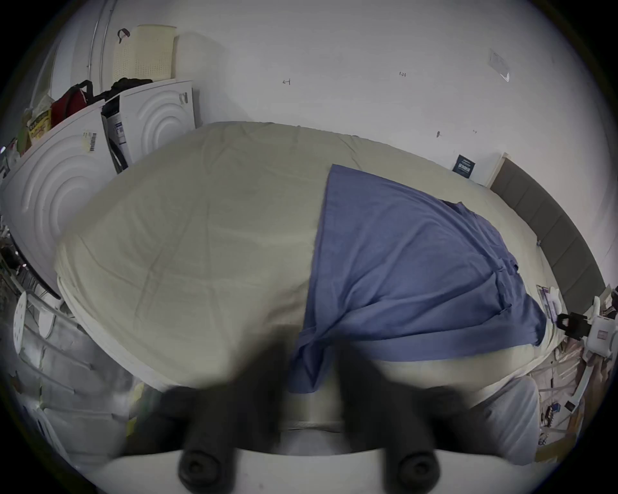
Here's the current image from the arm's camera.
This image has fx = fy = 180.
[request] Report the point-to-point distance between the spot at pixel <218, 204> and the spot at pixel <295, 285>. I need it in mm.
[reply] About 245 millimeters, straight-line.
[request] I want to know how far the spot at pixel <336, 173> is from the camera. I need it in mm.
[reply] That's 455 millimeters.
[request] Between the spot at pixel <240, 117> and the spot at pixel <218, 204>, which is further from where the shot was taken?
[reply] It's the spot at pixel <240, 117>.
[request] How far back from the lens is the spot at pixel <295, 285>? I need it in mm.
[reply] Estimated at 236 millimeters.
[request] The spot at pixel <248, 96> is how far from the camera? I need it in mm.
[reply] About 887 millimeters.
